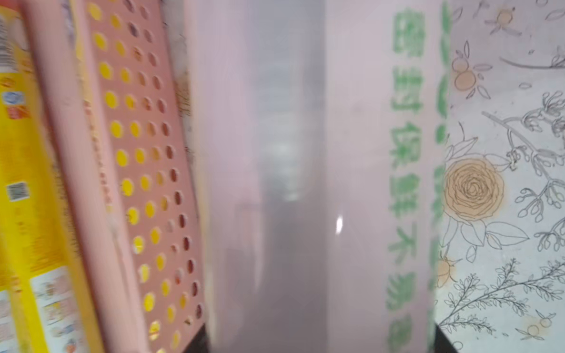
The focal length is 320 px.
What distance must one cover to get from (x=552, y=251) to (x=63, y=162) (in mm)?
363

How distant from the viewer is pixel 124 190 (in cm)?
17.2

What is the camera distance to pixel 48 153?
259 mm

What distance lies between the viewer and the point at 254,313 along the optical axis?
0.063 meters

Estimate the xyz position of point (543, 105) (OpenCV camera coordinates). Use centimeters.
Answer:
(16.4, -4.1, 18.3)

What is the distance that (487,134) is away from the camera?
194 millimetres

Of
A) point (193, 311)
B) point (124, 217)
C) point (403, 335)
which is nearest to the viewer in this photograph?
point (403, 335)

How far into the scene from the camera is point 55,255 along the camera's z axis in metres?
0.255

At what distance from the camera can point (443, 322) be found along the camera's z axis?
0.708 ft

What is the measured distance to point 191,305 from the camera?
0.225m

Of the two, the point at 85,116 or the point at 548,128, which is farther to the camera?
the point at 85,116

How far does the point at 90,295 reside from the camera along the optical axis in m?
0.287

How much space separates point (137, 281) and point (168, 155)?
80 mm

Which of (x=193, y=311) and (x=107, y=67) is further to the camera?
(x=193, y=311)

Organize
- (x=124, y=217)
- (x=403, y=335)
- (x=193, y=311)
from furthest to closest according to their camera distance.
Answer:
(x=193, y=311) → (x=124, y=217) → (x=403, y=335)

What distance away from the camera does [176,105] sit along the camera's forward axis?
0.241 m

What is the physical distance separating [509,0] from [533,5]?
15 mm

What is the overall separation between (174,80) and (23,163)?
0.117 meters

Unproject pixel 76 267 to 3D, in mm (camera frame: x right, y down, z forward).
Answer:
(-153, 63, 266)

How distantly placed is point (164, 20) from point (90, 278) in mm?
201

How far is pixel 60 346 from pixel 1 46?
0.659 ft

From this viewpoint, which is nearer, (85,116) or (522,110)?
(522,110)

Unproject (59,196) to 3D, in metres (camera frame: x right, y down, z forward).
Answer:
(-0.167, 0.013, 0.263)
